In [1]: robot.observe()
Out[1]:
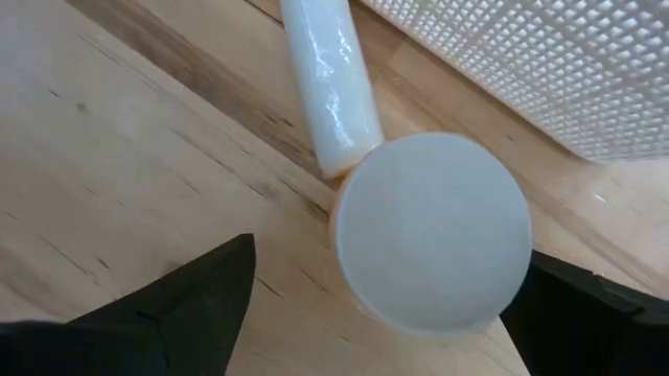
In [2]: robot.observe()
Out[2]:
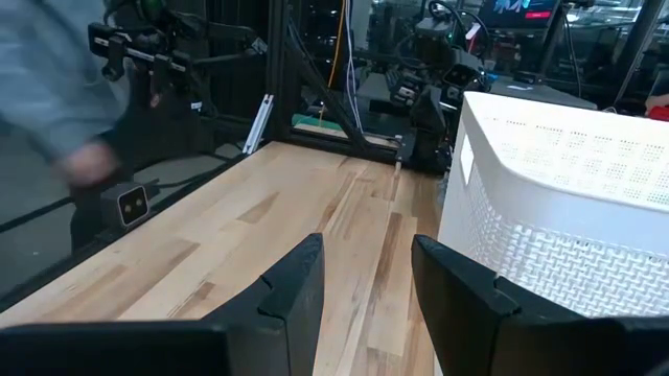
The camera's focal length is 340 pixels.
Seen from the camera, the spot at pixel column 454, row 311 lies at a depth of 0.076 metres.
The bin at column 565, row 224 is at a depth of 0.159 metres.
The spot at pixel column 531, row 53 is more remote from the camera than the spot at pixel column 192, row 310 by 1.020 metres.
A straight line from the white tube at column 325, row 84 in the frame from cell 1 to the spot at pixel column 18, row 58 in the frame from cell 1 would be 0.122 metres long.
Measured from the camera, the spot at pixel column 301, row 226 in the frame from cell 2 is 0.484 metres away.
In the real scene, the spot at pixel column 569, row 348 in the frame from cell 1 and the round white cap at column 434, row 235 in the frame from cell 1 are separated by 0.037 metres, point to point.
